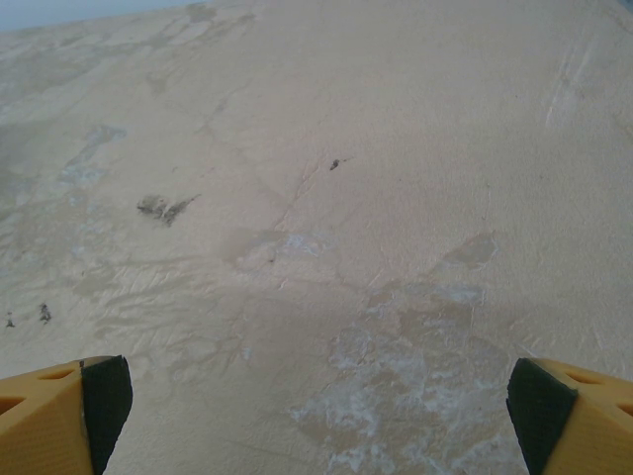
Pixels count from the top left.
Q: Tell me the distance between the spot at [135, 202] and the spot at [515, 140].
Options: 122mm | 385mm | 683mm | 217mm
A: 217mm
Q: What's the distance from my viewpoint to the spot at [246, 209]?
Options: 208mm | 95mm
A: 208mm
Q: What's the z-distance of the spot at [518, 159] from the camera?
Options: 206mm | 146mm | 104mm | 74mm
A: 206mm
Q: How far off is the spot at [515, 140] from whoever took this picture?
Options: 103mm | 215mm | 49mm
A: 215mm
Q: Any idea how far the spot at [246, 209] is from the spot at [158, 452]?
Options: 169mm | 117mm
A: 117mm
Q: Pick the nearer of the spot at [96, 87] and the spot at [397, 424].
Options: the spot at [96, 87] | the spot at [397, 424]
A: the spot at [397, 424]
